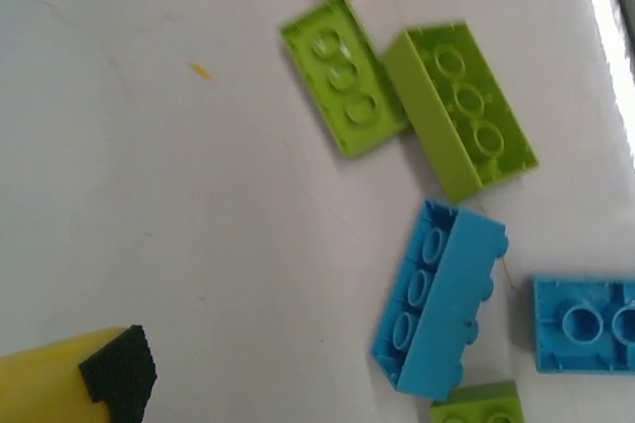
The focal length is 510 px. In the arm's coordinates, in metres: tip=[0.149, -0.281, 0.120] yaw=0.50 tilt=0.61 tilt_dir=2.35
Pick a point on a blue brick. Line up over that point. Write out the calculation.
Blue brick: at (439, 297)
Spot straight below the gripper: (443, 300)
Error right in the image ~ -0.002 m
Error up in the image ~ 0.001 m
Image right, in the arm's axes = (cos(yaw), sin(yaw)) = (cos(0.50), sin(0.50)) = (0.878, 0.479)
Image up, in the arm's axes = (-sin(yaw), cos(yaw)) = (-0.479, 0.878)
Move = error right * image right + error up * image up = -0.002 * (0.878, 0.479) + 0.001 * (-0.479, 0.878) = (-0.002, 0.000) m
New position = tip + move = (0.149, -0.281) + (-0.002, 0.000) = (0.147, -0.281) m
Length of the move = sqrt((-0.002)**2 + 0.000**2) = 0.002 m
Already lined up (within 0.02 m)? 0.002 < 0.02, so yes
